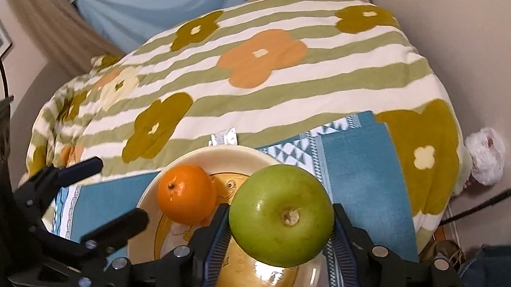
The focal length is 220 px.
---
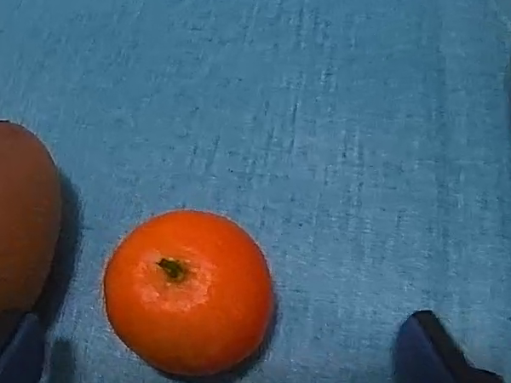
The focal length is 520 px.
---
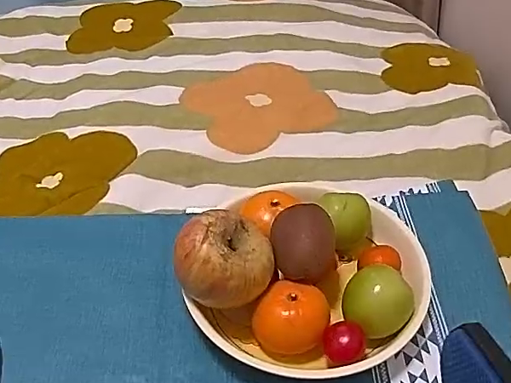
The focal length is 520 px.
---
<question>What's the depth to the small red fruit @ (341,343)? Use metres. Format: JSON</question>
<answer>{"value_m": 0.345}</answer>
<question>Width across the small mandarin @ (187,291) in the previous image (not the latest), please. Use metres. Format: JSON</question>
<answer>{"value_m": 0.038}</answer>
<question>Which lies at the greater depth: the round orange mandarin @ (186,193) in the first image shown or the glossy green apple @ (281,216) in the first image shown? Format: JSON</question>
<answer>{"value": "round orange mandarin"}</answer>
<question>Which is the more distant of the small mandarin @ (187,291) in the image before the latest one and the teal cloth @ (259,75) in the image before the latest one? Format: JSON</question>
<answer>{"value": "teal cloth"}</answer>
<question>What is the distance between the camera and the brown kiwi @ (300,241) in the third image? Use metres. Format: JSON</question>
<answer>{"value_m": 0.377}</answer>
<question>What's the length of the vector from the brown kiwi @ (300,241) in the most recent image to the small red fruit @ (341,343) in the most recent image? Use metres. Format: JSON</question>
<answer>{"value_m": 0.080}</answer>
